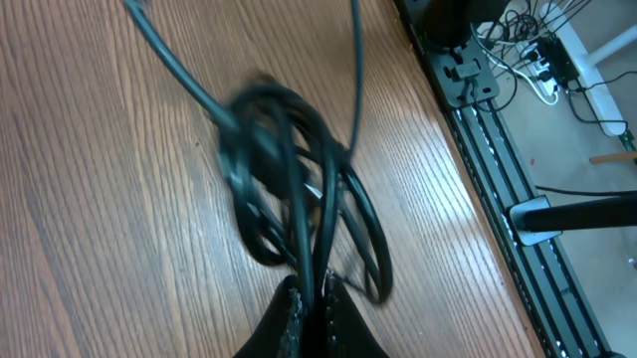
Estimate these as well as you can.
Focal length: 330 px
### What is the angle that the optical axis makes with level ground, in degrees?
78 degrees.

